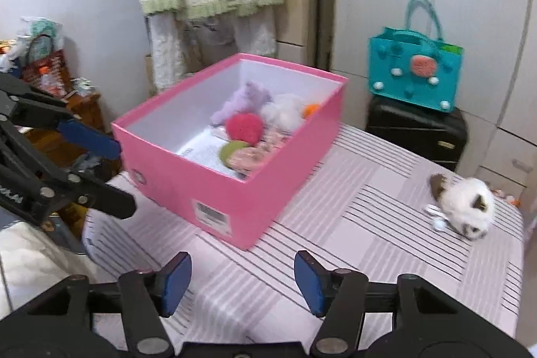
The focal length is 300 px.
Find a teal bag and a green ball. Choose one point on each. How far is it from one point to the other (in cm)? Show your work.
Teal bag: at (412, 67), depth ≈ 73.5 cm
Green ball: at (235, 145), depth ≈ 43.1 cm
Difference across the image ≈ 58.9 cm
Depth difference = 73.5 - 43.1 = 30.4 cm
Straight-line distance = √(difference across the image² + depth difference²) = √(58.9² + 30.4²) = 66.3 cm
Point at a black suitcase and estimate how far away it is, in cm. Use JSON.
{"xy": [430, 133], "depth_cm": 80.3}
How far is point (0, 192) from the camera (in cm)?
10.9
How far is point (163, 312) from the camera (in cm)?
9.7
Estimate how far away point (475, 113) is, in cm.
83.9
